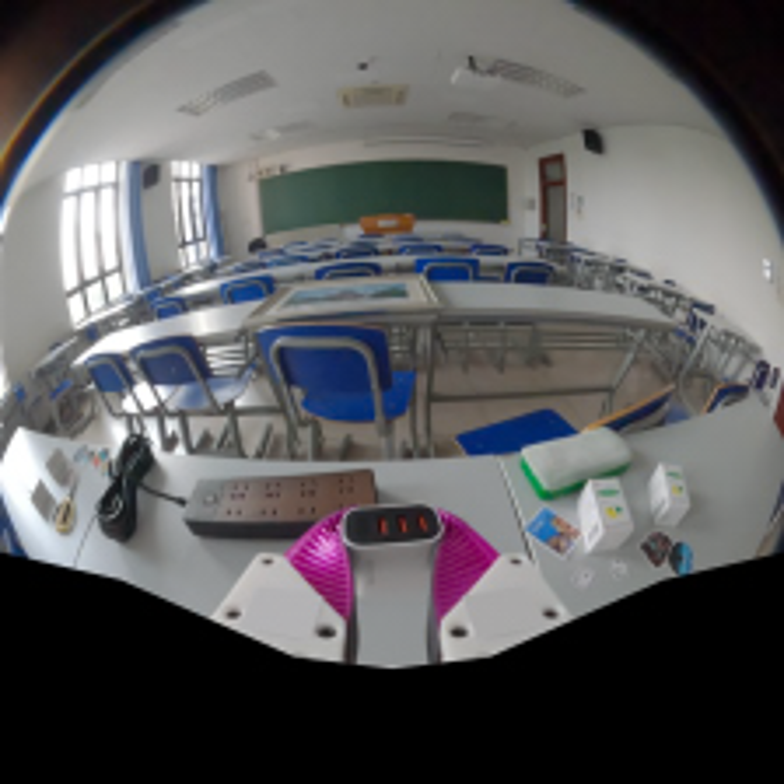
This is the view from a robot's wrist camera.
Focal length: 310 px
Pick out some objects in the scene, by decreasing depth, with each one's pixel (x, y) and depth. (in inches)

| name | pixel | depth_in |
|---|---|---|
| green chalkboard | [344, 194] | 213.9 |
| blue curtain | [215, 232] | 209.8 |
| blue chair | [236, 292] | 67.8 |
| blue chair | [435, 267] | 65.7 |
| blue chair | [516, 271] | 65.3 |
| blue chair | [337, 271] | 63.6 |
| blue chair | [166, 309] | 63.3 |
| blue chair | [540, 425] | 37.0 |
| blue chair | [159, 362] | 34.9 |
| blue chair | [323, 372] | 32.6 |
| brown power strip | [264, 505] | 11.5 |
| small white box | [603, 505] | 9.7 |

